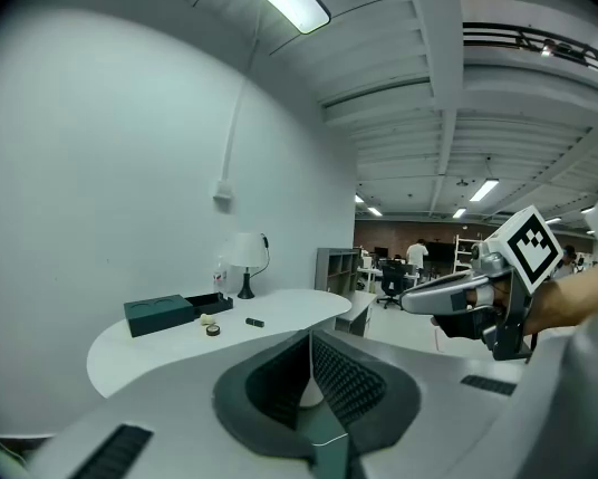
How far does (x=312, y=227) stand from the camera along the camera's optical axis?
157.4 cm

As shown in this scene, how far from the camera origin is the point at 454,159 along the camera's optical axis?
1871 millimetres

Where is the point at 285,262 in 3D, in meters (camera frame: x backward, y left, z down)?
(-1.297, 0.110, 0.182)

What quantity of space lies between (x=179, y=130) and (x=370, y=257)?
441.6 cm

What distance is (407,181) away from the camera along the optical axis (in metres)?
3.30

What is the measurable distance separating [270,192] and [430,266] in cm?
578.8

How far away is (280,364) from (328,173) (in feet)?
6.20

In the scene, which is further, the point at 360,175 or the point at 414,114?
the point at 360,175

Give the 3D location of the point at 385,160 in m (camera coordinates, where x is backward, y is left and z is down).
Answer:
(-2.605, -1.493, -1.410)

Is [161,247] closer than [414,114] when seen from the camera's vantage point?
Yes

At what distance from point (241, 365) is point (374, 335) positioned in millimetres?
2765

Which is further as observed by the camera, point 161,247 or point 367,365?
point 161,247

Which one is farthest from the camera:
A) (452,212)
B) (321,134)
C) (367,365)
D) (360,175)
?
(452,212)

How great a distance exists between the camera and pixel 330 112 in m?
1.58

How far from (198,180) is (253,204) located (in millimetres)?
368

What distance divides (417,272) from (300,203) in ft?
12.00

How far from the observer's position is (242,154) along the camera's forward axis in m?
0.96

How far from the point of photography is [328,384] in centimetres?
7.9

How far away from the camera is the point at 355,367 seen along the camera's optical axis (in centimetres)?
6.3

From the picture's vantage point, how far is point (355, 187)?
2402 mm

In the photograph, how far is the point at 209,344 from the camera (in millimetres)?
446

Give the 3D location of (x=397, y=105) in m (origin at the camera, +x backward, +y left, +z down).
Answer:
(-1.173, -0.876, -1.242)

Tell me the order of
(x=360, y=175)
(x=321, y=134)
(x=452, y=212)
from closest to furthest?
(x=321, y=134) < (x=360, y=175) < (x=452, y=212)
